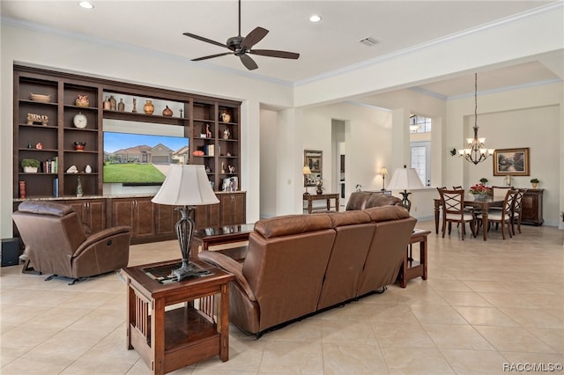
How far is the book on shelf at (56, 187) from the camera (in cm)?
525.8
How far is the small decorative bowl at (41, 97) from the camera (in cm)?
509.0
